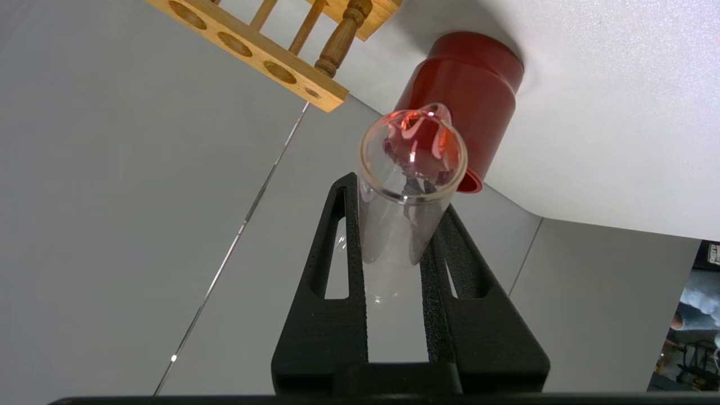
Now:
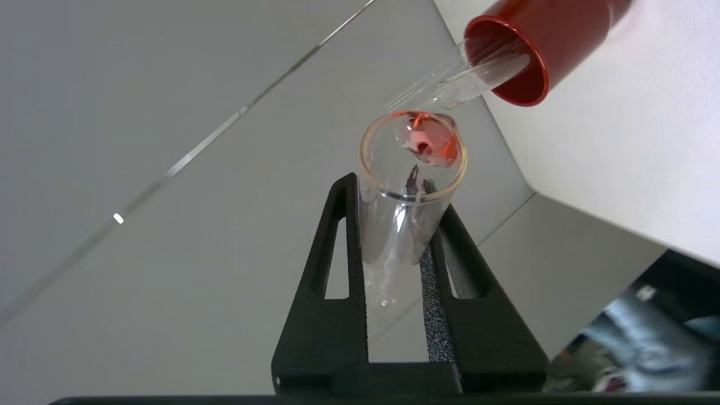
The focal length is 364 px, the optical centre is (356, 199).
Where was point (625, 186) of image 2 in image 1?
[623, 198]
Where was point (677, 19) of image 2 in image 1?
[573, 64]
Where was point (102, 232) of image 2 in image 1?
out of view
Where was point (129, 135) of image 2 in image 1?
[119, 344]
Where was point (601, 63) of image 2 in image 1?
[530, 110]
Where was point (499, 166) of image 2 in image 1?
[493, 208]
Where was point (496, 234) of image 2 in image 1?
[524, 273]
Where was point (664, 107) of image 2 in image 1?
[613, 131]
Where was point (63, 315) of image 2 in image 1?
out of view
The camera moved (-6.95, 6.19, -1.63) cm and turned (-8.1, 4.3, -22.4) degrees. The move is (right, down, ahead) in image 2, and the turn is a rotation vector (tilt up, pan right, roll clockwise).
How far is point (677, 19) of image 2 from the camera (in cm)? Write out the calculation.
Same point in image 1: (573, 64)
Lens distortion: small
Without the rotation = (573, 64) rotated by (8.1, -4.3, 22.4) degrees = (591, 102)
Disparity in x = 591 − 677 = -86 px
Pixels from centre = 591 − 356 = 235 px
Depth = (focal length × move right − pixels from centre × move ahead) / disparity = (364 × (-6.95) − 235 × (-1.63)) / (-86) = (-2529.8 − (-383.05)) / (-86) = -2146.75 / (-86) = 25.0 cm
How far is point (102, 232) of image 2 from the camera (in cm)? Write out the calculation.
Same point in image 1: out of view, so can't triangulate
Depth by eye ≈ 43.9 cm
